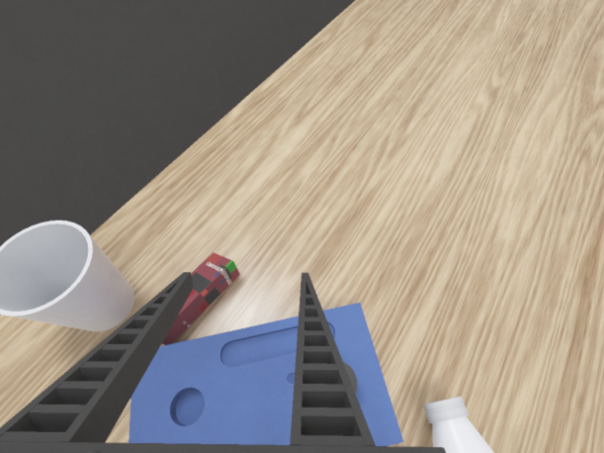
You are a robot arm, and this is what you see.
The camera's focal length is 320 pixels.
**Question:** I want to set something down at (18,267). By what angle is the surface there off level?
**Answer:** 82 degrees

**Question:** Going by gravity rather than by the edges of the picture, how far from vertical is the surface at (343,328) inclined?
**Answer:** 90 degrees

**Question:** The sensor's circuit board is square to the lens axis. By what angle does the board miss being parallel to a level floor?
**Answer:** 32 degrees

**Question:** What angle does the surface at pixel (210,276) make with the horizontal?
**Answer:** 36 degrees

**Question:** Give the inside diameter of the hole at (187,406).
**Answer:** 2.7 centimeters

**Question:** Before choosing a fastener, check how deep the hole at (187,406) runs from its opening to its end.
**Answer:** 1.2 centimeters

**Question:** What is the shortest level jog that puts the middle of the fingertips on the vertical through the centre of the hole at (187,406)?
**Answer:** 8.4 centimeters

